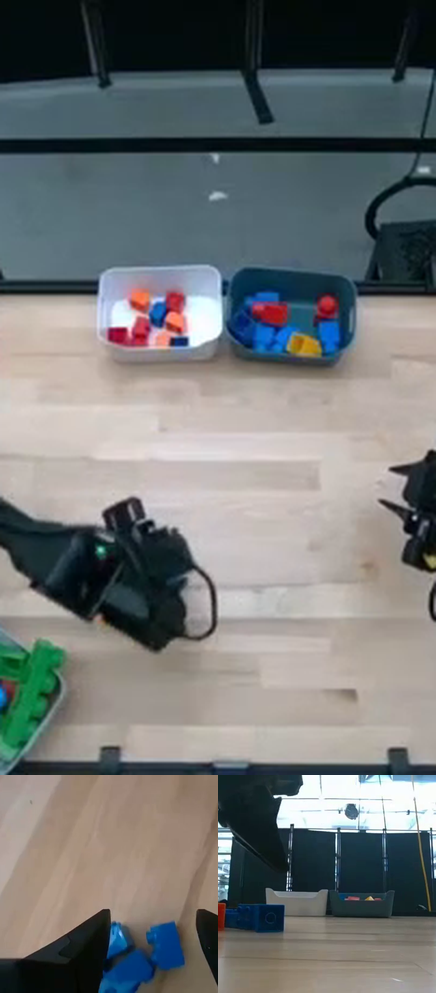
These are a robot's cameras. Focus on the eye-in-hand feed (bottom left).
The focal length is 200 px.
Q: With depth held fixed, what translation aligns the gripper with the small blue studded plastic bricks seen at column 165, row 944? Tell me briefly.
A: Move 0.014 m to the right and 0.039 m down.
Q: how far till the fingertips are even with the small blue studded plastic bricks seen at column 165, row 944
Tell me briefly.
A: Around 0.030 m to go.
